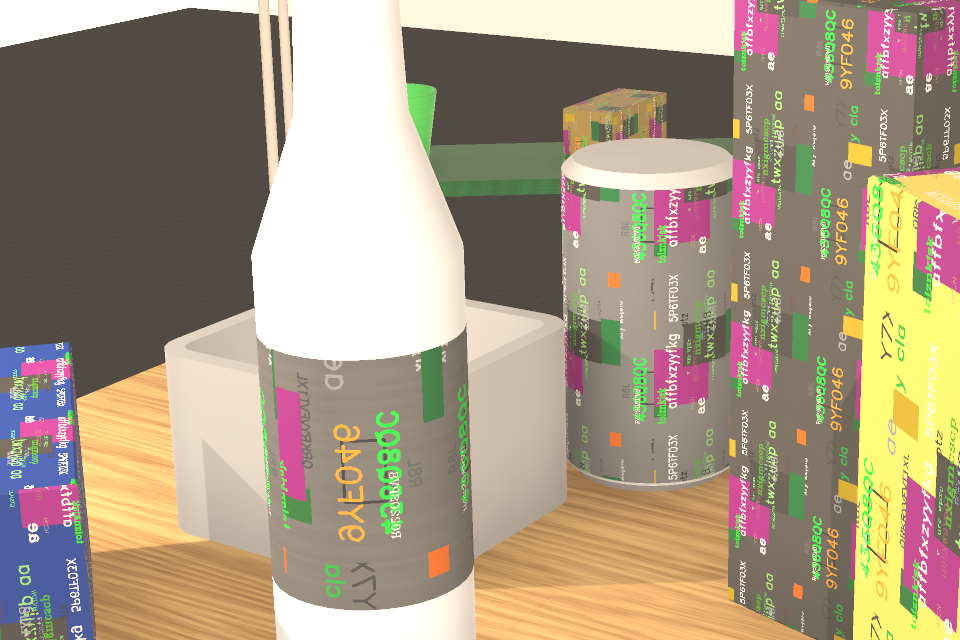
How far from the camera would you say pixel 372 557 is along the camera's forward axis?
557 mm

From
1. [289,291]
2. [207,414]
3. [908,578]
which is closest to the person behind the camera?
[908,578]

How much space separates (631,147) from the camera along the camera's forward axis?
74.4 centimetres

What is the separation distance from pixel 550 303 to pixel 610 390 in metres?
2.62

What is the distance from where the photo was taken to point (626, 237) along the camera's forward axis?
708 millimetres

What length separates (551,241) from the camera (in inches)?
146.23

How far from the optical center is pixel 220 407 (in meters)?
0.69

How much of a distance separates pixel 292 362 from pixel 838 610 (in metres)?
0.19

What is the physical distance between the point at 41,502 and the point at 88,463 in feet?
0.76

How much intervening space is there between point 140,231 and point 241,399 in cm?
324.5

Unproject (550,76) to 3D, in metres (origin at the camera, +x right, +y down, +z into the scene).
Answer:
(0.188, -0.648, 5.267)

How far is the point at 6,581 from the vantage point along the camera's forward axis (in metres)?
0.56

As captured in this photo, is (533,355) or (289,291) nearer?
(289,291)

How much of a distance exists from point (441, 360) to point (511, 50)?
5166 millimetres

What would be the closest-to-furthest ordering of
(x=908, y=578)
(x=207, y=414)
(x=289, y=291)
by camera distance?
(x=908, y=578), (x=289, y=291), (x=207, y=414)

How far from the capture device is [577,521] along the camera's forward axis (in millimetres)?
716

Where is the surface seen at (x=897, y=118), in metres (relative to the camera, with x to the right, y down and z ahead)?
(0.116, -0.056, 0.552)

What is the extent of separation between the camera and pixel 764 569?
634 millimetres

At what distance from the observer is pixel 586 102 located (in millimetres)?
2284

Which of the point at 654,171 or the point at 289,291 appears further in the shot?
the point at 654,171

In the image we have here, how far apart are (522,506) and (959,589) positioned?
1.096 feet

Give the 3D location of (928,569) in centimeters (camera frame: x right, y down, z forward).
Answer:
(9.0, 5.0, 39.7)
